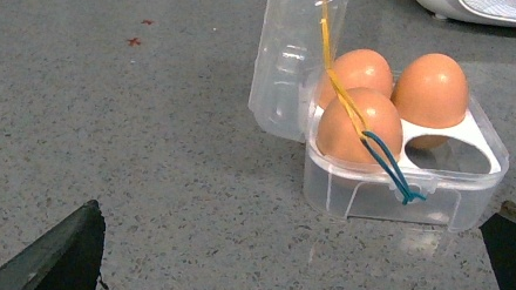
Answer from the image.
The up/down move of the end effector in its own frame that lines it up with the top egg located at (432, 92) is 4.2 cm down.
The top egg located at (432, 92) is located 17.5 cm from the end effector's fingertips.
